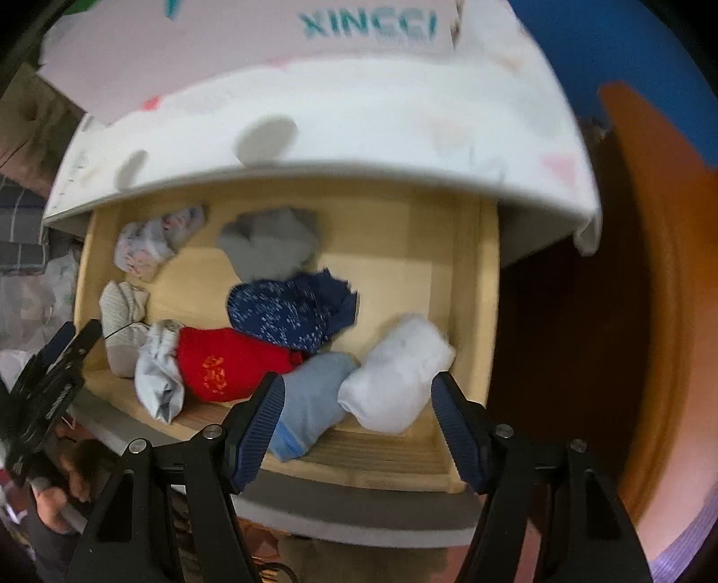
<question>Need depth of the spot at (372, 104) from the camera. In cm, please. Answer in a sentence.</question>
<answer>It's about 10.8 centimetres away.</answer>
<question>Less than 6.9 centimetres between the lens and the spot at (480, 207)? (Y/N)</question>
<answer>N.</answer>
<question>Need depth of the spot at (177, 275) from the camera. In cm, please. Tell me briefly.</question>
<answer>Looks like 26.3 centimetres.</answer>
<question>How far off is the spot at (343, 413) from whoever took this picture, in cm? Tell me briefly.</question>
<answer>20.6 centimetres or so.</answer>
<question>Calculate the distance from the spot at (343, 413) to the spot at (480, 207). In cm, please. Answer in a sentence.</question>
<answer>The distance is about 18.4 centimetres.</answer>
